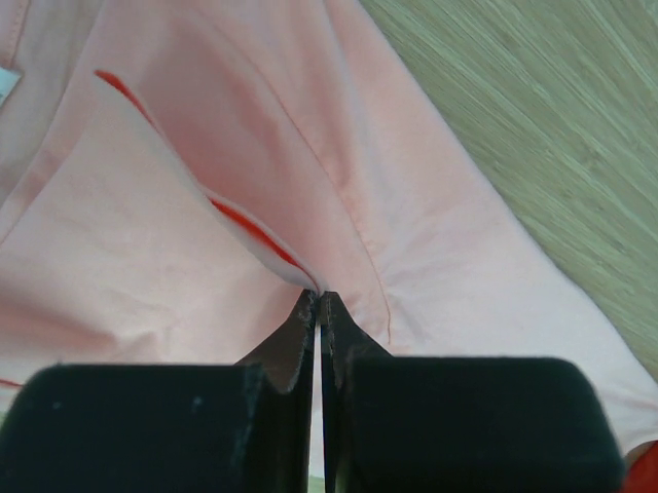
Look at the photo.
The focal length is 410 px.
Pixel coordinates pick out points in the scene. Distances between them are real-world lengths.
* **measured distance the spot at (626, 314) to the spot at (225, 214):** 35.0cm
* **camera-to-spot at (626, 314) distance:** 34.5cm
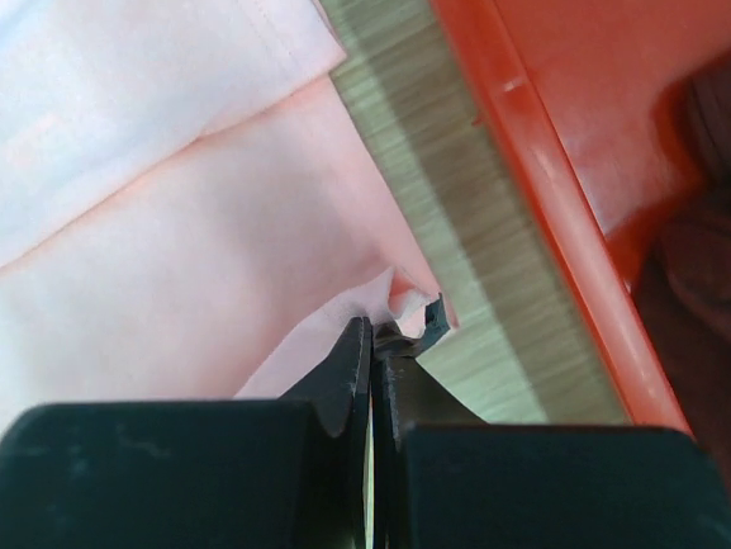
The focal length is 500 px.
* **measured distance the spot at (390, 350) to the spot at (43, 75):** 19.9cm
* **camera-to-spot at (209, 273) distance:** 21.9cm
